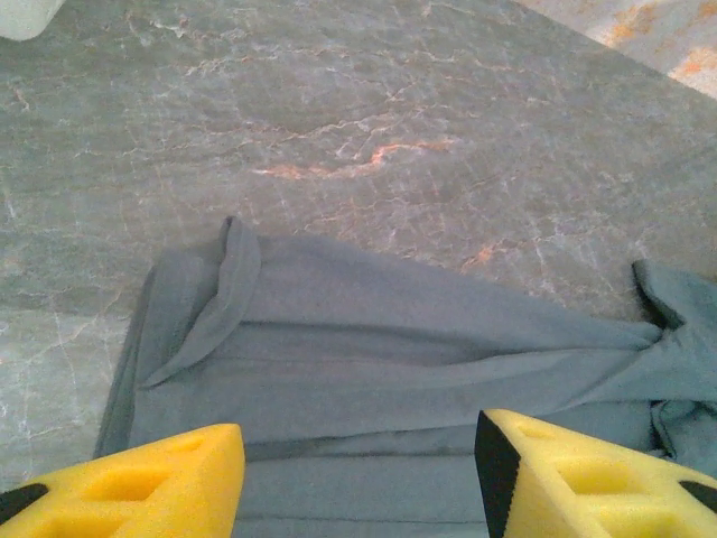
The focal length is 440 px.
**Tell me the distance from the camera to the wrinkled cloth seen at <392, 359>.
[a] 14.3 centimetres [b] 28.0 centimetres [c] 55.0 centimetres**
[b] 28.0 centimetres

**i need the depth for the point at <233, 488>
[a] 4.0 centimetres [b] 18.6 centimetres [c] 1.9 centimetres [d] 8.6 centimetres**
[d] 8.6 centimetres

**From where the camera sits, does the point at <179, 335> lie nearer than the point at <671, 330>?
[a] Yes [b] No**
[a] Yes

